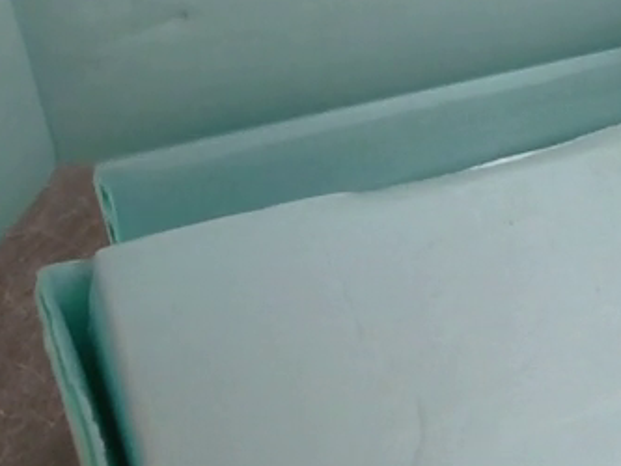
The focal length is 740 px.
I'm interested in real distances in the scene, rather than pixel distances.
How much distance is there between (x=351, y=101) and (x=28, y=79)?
0.115ft

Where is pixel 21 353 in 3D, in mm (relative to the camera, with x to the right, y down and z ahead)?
(-70, 29, 180)

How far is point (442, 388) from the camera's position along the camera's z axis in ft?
0.225

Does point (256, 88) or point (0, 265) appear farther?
point (0, 265)

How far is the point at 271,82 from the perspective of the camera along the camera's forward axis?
7.8 centimetres

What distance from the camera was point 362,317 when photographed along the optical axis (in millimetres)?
72

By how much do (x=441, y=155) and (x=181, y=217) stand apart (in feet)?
0.116

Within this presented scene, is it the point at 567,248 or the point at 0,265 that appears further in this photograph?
the point at 0,265

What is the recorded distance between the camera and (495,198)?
0.081m

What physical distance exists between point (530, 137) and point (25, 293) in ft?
0.454

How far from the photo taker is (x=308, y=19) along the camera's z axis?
0.072 meters

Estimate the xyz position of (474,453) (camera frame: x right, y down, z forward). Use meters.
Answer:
(0.015, 0.020, 0.066)

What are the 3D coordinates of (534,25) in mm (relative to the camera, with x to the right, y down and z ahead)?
(27, -25, 86)

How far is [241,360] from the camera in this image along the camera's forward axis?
0.068m

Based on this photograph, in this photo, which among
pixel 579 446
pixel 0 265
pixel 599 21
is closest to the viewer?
pixel 579 446

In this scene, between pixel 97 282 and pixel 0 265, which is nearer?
pixel 97 282

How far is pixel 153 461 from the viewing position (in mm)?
63

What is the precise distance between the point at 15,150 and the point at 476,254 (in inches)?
1.92

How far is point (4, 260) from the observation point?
0.195 meters

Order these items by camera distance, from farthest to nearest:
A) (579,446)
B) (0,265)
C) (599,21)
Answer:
1. (0,265)
2. (599,21)
3. (579,446)

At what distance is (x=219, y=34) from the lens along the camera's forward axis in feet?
0.234
